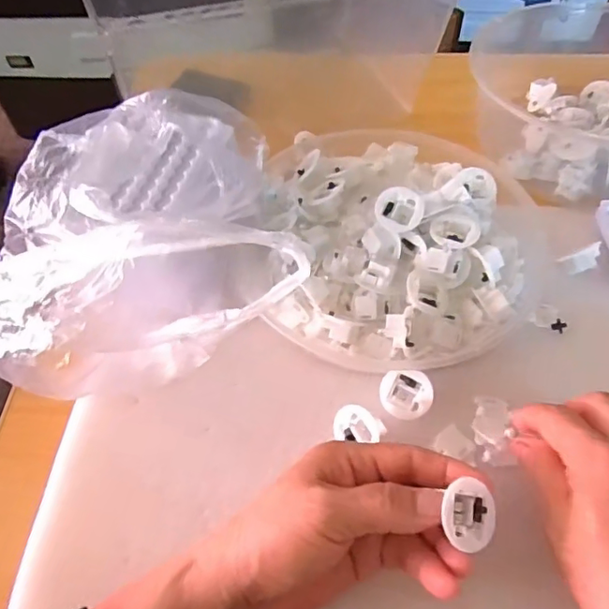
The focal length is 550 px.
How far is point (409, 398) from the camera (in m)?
0.347
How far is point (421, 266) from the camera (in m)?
0.376
